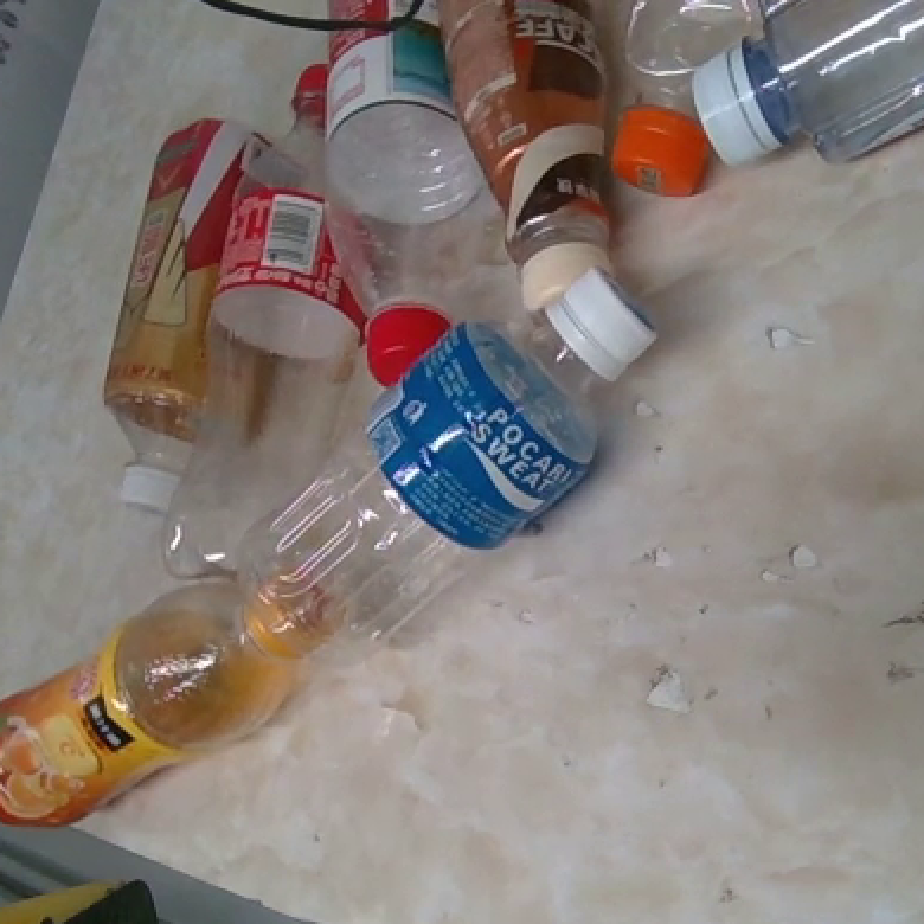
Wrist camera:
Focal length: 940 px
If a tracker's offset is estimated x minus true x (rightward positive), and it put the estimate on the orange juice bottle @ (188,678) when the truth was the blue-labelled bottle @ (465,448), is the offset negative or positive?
negative
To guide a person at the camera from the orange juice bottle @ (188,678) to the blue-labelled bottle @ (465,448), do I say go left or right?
right
